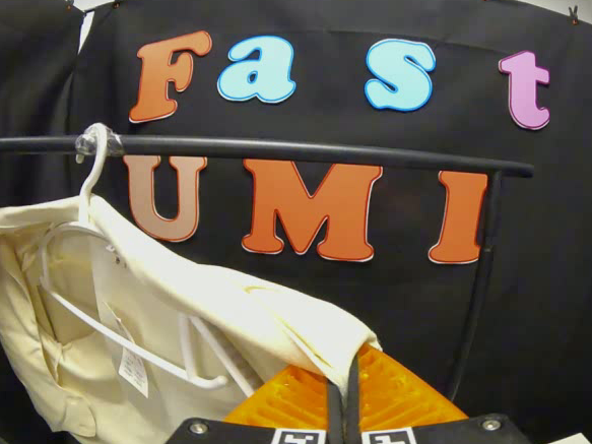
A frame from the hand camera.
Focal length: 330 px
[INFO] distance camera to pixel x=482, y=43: 0.697 m
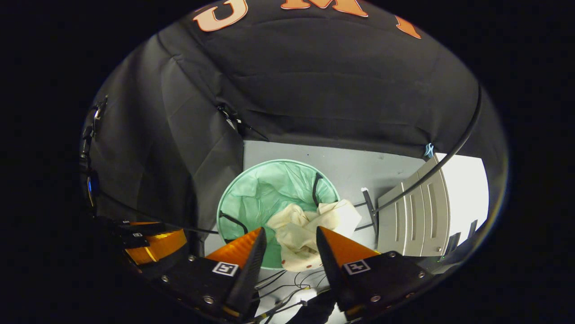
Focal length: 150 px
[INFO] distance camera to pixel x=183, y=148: 0.633 m
